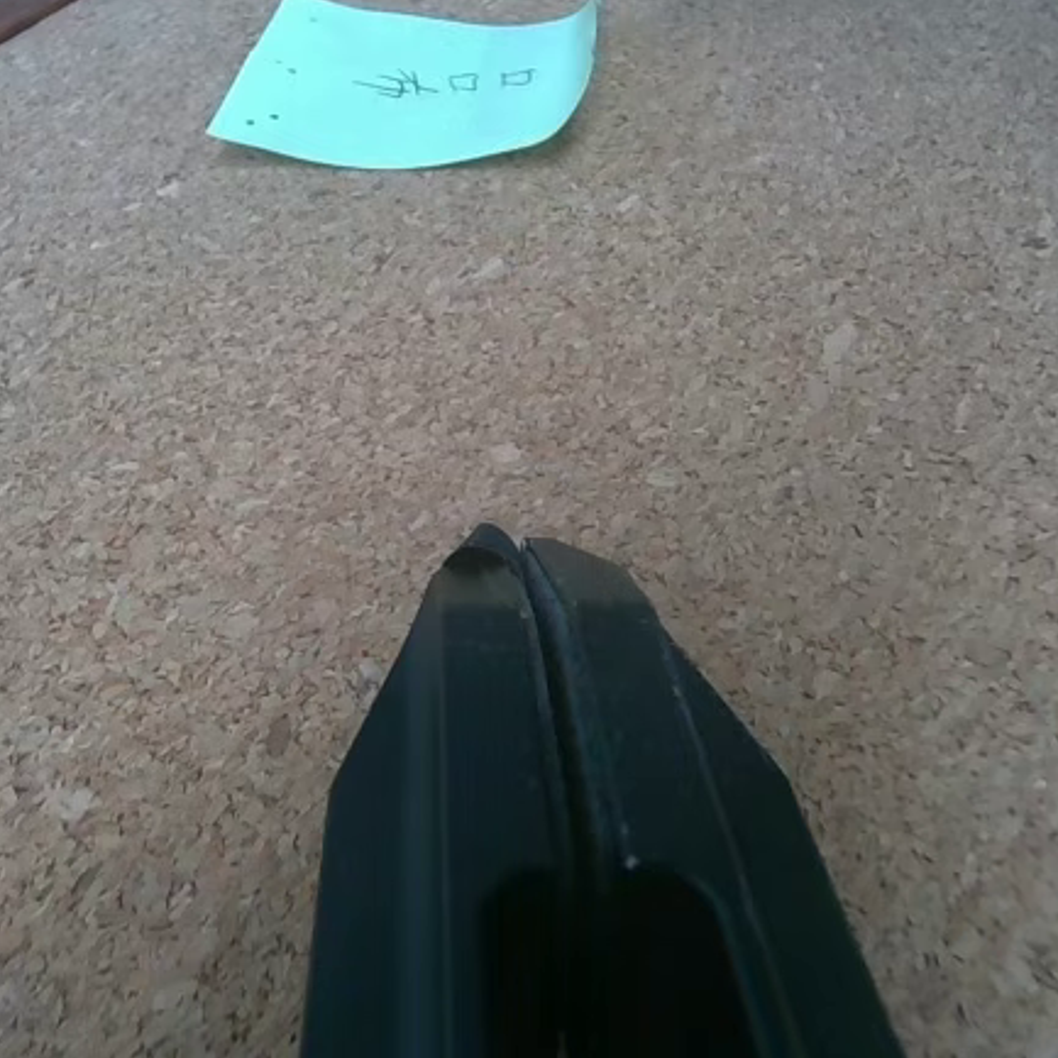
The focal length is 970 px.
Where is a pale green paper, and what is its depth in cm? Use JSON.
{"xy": [323, 91], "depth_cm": 17.8}
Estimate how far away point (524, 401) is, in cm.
12.4
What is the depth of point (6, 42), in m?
0.208
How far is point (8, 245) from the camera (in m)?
0.159
